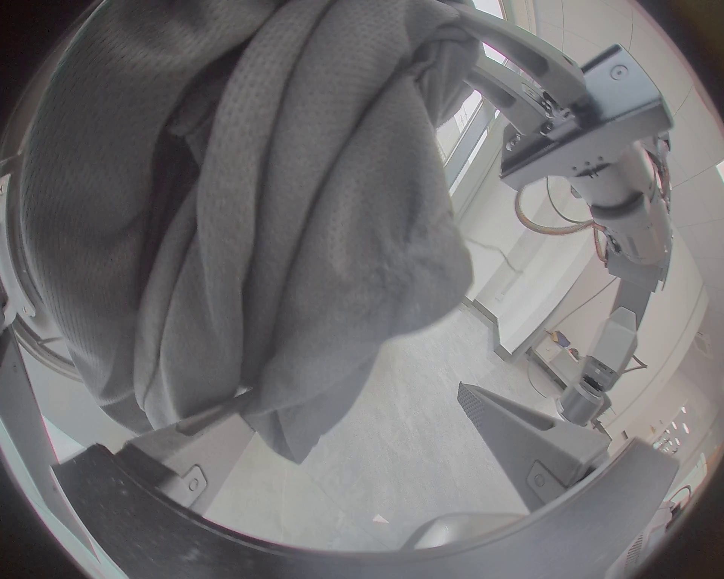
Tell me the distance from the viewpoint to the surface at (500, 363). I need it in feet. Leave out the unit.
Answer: 4.5
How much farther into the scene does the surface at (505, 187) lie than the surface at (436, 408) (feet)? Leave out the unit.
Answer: 3.0
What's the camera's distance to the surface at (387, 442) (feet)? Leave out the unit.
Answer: 1.7
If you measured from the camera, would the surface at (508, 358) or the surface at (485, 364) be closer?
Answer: surface at (485, 364)
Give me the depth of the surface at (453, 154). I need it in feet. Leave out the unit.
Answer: 4.8
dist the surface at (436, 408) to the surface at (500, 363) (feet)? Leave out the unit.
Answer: 3.6
